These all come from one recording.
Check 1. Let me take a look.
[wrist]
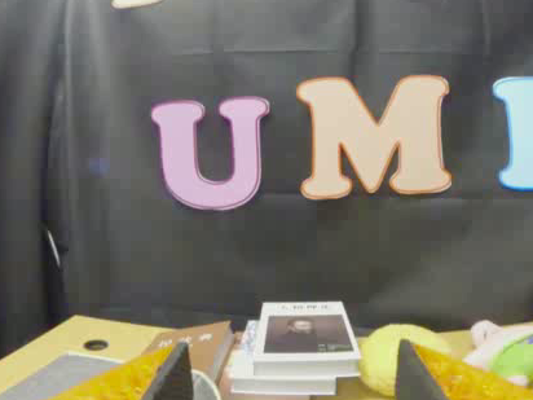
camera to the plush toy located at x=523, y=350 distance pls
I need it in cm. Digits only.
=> 53.9
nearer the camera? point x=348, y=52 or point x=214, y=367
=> point x=214, y=367
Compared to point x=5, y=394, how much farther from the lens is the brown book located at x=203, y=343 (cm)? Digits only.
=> 36.1
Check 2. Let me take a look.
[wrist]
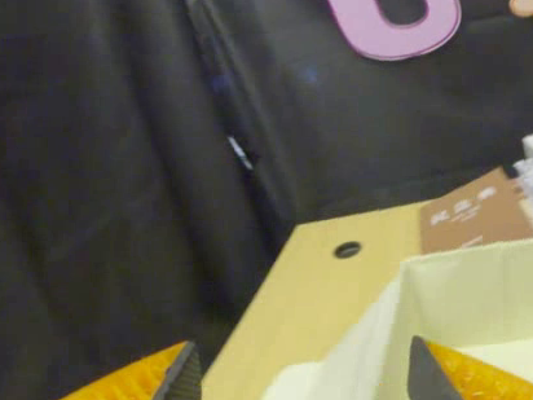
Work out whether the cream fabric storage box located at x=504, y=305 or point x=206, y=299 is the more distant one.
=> point x=206, y=299
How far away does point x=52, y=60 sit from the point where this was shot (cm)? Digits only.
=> 68.6
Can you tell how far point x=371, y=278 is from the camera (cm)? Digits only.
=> 63.7
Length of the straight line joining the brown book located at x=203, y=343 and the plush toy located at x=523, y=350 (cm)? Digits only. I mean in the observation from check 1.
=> 53.9
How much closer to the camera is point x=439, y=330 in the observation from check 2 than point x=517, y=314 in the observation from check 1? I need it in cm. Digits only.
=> 47.4
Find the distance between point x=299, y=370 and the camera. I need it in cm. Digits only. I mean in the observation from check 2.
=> 49.5
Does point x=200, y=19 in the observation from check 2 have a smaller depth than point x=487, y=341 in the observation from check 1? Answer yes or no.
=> no
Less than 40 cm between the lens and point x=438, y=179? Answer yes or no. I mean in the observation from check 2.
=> no
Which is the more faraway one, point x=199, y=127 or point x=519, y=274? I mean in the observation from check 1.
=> point x=199, y=127
